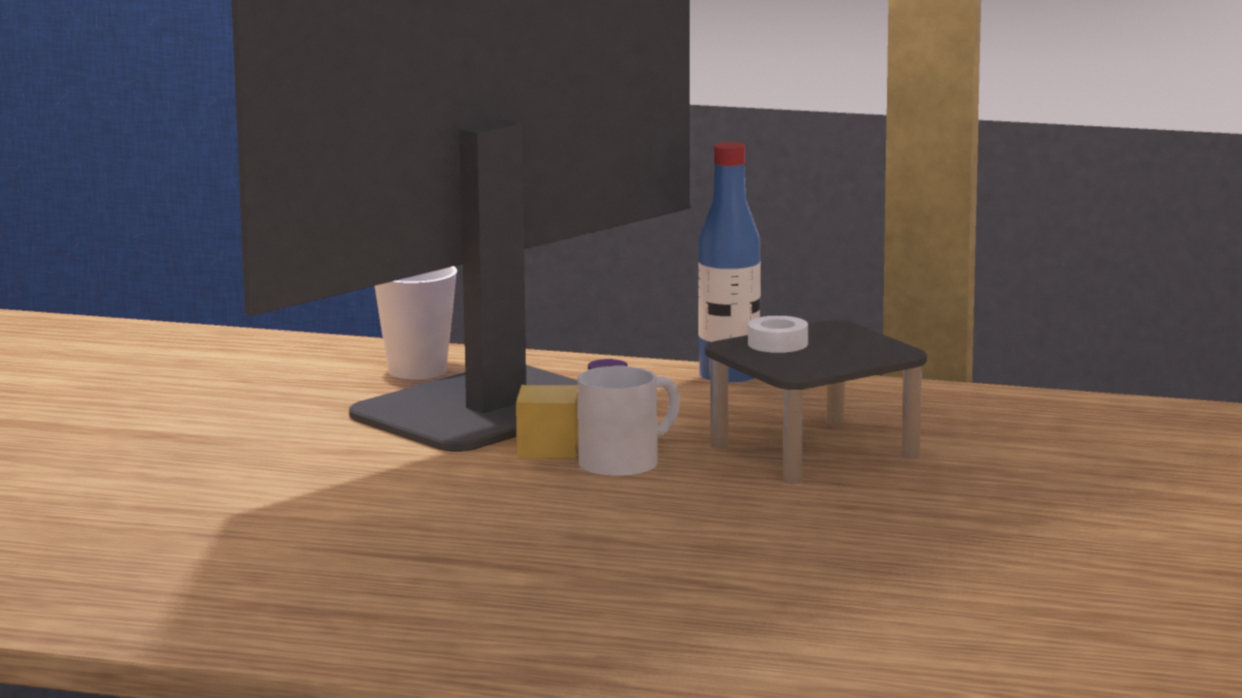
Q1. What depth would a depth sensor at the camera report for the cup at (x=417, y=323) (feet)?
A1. 10.2 feet

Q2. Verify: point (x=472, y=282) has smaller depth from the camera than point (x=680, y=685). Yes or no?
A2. No

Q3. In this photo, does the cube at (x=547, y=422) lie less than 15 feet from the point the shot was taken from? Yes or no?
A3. Yes

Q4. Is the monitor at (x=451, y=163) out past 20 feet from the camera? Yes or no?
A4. No

